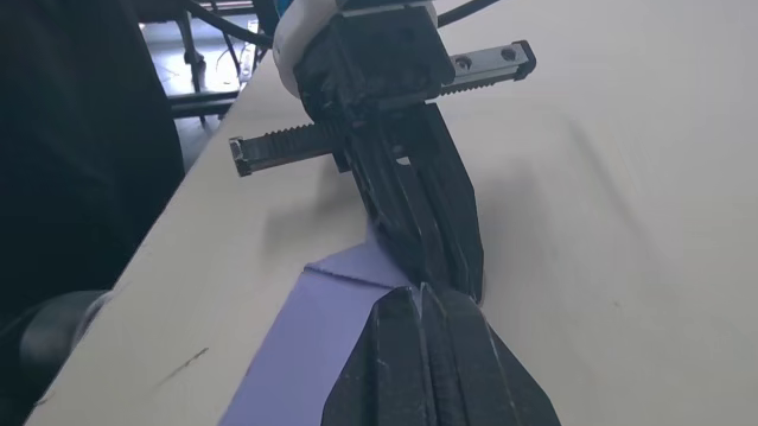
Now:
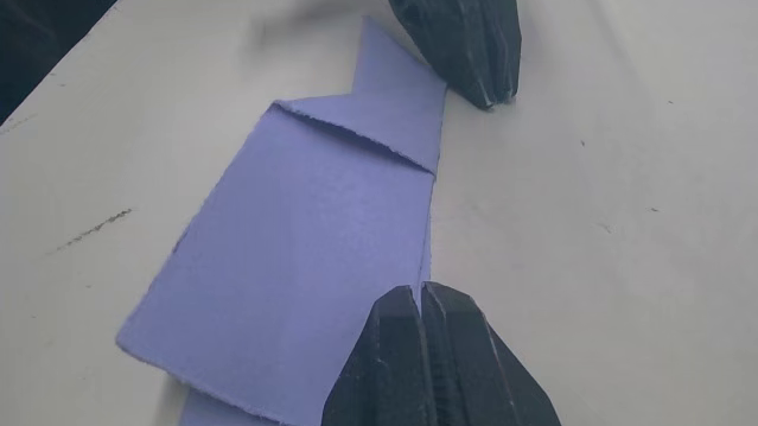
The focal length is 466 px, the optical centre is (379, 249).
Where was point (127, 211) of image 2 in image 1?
[205, 349]
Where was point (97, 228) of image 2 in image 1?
[186, 364]
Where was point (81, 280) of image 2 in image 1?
[178, 406]
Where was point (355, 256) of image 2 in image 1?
hidden
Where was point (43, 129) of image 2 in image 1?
[140, 290]
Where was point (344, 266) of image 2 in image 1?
hidden
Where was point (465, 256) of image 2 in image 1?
hidden
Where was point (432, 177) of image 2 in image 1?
hidden
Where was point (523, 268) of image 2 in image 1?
hidden
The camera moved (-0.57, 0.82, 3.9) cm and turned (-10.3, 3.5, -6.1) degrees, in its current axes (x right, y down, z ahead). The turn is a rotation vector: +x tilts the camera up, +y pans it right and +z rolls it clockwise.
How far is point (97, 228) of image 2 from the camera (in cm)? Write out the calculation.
Match in image 1: (186, 364)
Lens distortion: small
Without the rotation = (186, 364) rotated by (10.3, -3.5, 6.1) degrees = (150, 258)
Parallax in x = 150 - 97 = 53 px
Pixels from centre = 150 - 379 = -229 px
Depth = (focal length * move right - pixels from centre * move ahead) / parallax = (466 * (-0.57) - (-229) * 3.9) / 53 = (-265.62 - (-893.1)) / 53 = 627.48 / 53 = 11.8 cm
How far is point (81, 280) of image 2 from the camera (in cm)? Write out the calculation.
Match in image 1: (178, 406)
Lens distortion: small
Without the rotation = (178, 406) rotated by (10.3, -3.5, 6.1) degrees = (141, 297)
Parallax in x = 141 - 81 = 60 px
Pixels from centre = 141 - 379 = -238 px
Depth = (focal length * move right - pixels from centre * move ahead) / parallax = (466 * (-0.57) - (-238) * 3.9) / 60 = (-265.62 - (-928.2)) / 60 = 662.58 / 60 = 11.0 cm
